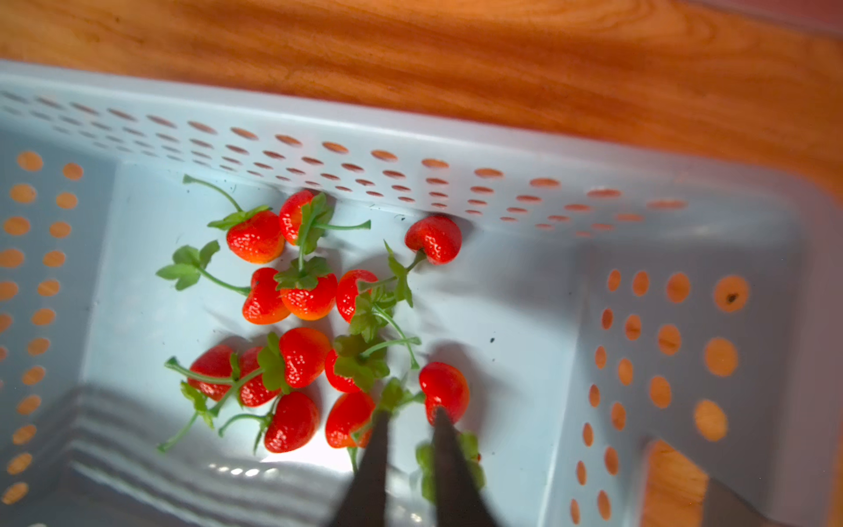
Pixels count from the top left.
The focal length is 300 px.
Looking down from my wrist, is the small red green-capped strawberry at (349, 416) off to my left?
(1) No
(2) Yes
(2)
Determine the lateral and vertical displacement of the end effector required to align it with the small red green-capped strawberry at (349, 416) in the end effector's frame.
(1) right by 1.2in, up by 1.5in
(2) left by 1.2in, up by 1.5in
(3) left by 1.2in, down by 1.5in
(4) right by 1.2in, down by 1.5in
(3)
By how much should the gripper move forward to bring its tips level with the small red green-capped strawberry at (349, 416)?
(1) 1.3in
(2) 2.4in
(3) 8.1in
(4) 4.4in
(1)
